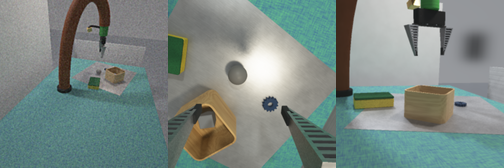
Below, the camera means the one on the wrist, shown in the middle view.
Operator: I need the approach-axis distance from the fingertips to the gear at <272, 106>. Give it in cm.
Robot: 14.6 cm or so.
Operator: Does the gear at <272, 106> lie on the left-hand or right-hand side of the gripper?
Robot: Pretty sure it's right.
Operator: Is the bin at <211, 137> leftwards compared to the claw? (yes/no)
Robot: Yes.
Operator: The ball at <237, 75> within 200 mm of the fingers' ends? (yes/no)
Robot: Yes.
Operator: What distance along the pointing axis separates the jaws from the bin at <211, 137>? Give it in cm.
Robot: Close to 13.7 cm.
